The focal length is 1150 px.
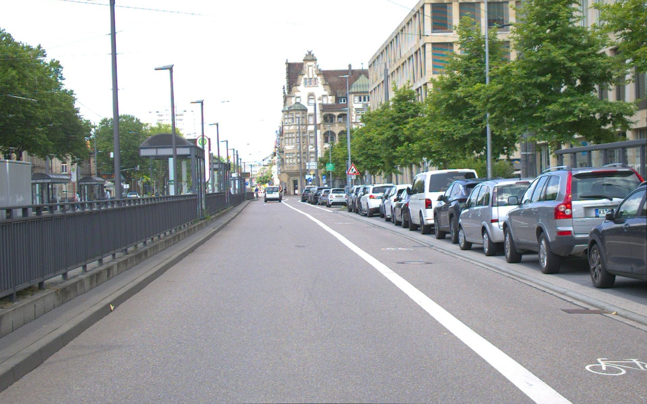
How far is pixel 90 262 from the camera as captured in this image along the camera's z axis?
50.7 feet

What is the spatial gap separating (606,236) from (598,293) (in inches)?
34.8

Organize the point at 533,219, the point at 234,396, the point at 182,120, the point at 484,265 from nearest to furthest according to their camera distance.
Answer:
the point at 234,396, the point at 533,219, the point at 484,265, the point at 182,120

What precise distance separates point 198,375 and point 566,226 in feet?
35.6

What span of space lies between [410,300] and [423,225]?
23.1 metres

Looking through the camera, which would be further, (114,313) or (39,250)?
(114,313)

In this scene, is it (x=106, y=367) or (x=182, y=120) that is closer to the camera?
(x=106, y=367)

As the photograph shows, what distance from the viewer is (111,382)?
8532 millimetres

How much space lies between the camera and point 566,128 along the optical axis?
37.2 meters

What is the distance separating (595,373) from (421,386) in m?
1.60

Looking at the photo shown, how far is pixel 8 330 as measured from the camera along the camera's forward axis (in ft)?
33.9

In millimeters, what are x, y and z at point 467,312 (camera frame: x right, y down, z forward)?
(1747, 1361, 13786)

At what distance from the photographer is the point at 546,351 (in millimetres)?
10268

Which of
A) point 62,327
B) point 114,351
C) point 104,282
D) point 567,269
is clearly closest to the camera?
point 114,351

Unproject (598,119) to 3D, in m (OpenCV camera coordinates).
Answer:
(8.57, -2.41, 35.76)

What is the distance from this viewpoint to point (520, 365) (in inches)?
369

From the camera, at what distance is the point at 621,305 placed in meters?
14.4

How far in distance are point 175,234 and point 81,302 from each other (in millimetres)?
13391

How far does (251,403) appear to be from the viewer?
24.9ft

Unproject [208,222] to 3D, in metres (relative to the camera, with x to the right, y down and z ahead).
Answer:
(-3.74, 0.79, 38.27)

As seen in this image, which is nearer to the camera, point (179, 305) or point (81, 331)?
point (81, 331)

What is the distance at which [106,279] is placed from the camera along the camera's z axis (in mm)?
15889

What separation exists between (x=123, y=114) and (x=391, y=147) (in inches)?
2189
